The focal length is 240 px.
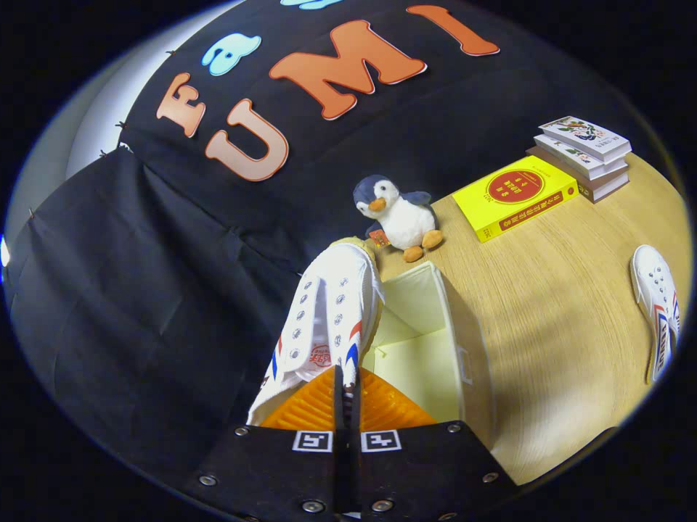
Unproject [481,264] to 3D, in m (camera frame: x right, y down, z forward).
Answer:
(0.258, 0.006, 0.412)

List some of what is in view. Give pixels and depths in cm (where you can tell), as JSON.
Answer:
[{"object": "yellow book", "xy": [516, 196], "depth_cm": 39.6}, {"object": "white high-top canvas shoe", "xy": [327, 318], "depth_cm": 16.6}, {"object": "plush penguin", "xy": [397, 217], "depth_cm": 51.7}, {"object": "open storage box", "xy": [457, 324], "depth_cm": 20.8}, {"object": "wooden table", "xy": [563, 304]}]

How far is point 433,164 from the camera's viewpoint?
2.161 feet

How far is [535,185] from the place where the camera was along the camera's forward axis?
37.0 centimetres

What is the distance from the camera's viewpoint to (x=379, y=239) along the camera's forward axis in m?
0.591

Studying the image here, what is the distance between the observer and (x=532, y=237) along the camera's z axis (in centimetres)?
35.7

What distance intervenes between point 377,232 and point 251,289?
0.684 m

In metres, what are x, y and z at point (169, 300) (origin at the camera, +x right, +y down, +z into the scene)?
(-0.698, 0.168, 0.727)

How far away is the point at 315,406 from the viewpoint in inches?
3.52

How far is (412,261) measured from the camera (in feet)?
1.844

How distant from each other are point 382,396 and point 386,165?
746mm

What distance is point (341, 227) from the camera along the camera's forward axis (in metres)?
0.940

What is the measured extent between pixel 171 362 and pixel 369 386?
35.71 inches

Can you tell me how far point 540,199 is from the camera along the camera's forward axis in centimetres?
34.6

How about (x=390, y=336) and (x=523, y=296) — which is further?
(x=390, y=336)

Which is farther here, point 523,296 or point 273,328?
point 273,328

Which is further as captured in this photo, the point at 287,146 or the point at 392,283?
the point at 287,146

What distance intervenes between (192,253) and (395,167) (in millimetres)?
906
